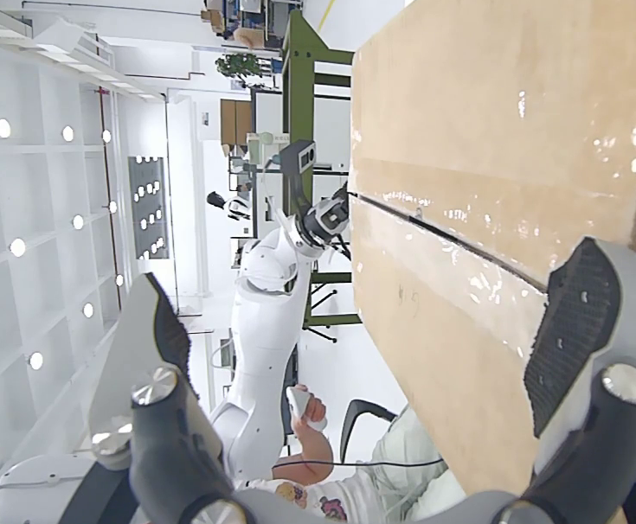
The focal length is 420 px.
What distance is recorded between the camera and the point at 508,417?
0.472 feet

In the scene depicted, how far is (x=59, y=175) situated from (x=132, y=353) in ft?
23.15

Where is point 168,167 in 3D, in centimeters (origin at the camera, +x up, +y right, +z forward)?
(142.4, -225.5, 659.6)

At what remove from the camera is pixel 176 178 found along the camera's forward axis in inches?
257.02

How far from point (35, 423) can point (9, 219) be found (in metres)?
2.51

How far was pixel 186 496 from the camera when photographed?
69mm

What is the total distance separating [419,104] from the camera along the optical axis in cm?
20.8

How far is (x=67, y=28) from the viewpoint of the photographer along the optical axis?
557.0 centimetres

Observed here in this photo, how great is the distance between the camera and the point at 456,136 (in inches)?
6.69

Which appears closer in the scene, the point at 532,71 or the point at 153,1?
the point at 532,71

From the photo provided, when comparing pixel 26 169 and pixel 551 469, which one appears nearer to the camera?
pixel 551 469

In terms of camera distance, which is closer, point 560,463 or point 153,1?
point 560,463

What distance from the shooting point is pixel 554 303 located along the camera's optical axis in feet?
0.28

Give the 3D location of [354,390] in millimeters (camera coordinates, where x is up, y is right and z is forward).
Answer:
(-1083, 280, 3510)

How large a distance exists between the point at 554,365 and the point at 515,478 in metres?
0.09

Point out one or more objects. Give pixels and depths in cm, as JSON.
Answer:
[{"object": "box", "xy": [510, 96], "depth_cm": 12.7}]

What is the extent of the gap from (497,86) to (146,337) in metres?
0.13

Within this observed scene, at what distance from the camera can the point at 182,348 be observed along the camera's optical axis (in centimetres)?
10.8
